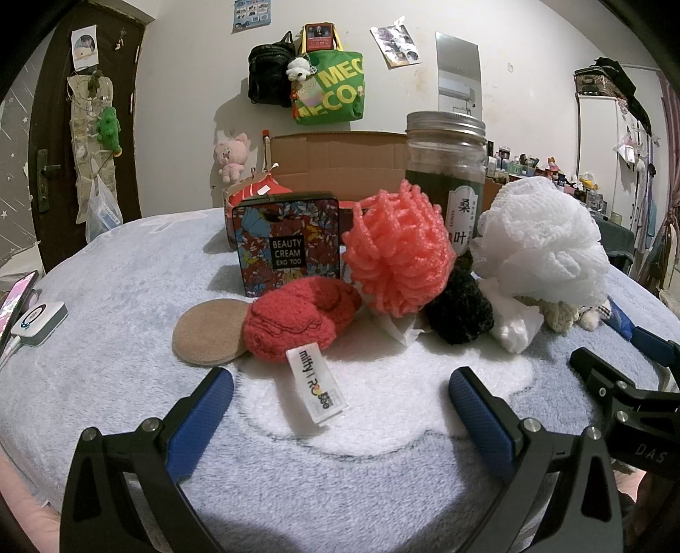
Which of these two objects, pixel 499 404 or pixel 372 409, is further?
pixel 372 409

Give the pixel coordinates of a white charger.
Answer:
[38,323]

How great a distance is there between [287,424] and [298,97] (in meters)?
1.22

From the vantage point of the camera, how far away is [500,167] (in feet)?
3.51

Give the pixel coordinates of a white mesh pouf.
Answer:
(543, 238)

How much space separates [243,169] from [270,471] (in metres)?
1.36

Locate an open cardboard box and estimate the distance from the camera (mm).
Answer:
[340,157], 439 mm

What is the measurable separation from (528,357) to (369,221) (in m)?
0.12

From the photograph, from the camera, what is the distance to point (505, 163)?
1.03 meters

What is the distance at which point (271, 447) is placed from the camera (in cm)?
8.1

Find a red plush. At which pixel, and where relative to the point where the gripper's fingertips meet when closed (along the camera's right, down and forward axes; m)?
(297, 319), offset (-0.018, -0.025, -0.023)

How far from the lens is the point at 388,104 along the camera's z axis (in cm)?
106.7

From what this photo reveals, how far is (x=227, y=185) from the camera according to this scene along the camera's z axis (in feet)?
3.97

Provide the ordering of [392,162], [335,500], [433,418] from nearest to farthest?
[335,500]
[433,418]
[392,162]

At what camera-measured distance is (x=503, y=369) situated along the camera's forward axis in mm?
111

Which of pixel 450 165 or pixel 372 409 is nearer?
pixel 372 409

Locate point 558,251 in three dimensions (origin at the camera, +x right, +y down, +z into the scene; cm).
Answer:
(10.8, -2.2, 9.5)

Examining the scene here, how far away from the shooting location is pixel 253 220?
152mm

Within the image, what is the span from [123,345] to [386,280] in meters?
0.16

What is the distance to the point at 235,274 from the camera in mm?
204

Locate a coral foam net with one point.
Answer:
(399,251)

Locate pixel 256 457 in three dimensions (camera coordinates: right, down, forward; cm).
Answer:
(-3.0, 5.8, 7.7)

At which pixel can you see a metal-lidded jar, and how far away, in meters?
(446, 169), 0.136 meters
